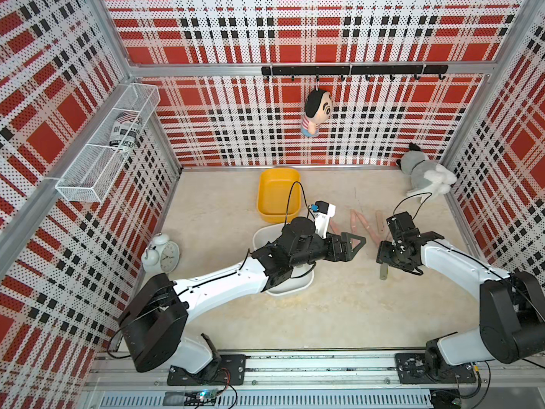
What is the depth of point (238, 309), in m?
0.86
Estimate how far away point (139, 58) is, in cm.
90.1
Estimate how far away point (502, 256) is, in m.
0.93
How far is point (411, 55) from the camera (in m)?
0.90
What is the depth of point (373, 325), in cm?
83.0
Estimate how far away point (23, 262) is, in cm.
57.9
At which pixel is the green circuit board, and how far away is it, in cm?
(206, 397), 70.7 cm
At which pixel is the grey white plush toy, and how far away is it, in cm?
(430, 179), 104.4 cm
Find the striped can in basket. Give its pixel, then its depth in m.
(126, 127), 0.762 m
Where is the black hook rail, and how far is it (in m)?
(365, 70), 0.908 m
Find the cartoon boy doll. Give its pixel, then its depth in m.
(318, 104), 0.920 m
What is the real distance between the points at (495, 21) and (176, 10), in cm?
92.5
